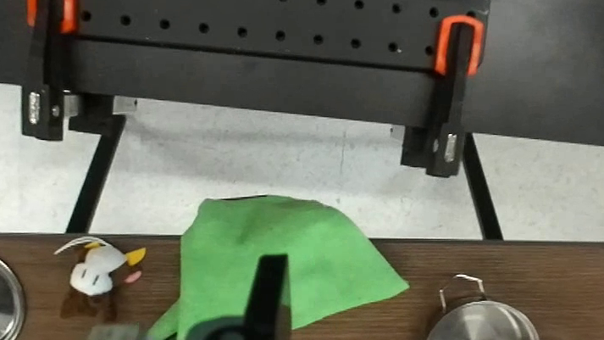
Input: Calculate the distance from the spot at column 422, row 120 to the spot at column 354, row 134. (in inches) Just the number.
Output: 28.4
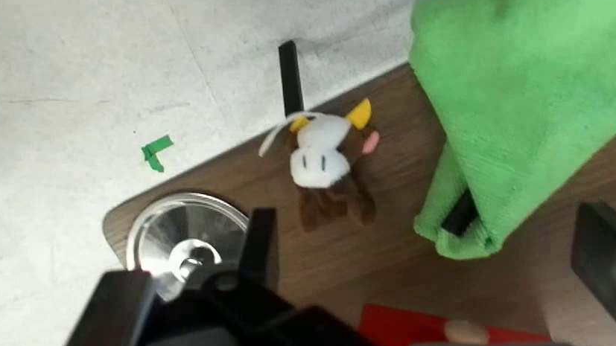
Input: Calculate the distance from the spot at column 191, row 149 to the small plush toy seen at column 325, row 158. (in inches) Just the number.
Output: 33.1
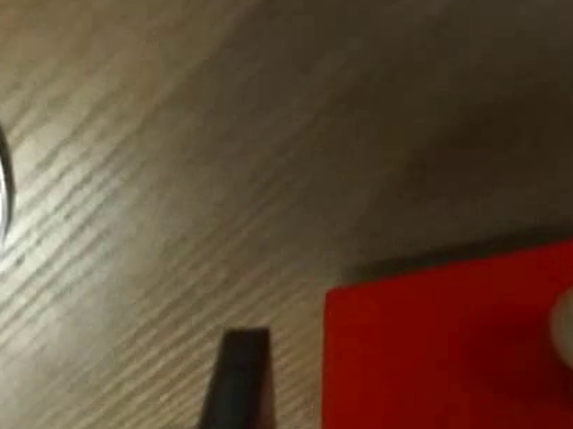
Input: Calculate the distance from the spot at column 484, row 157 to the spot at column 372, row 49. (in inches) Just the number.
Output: 1.4
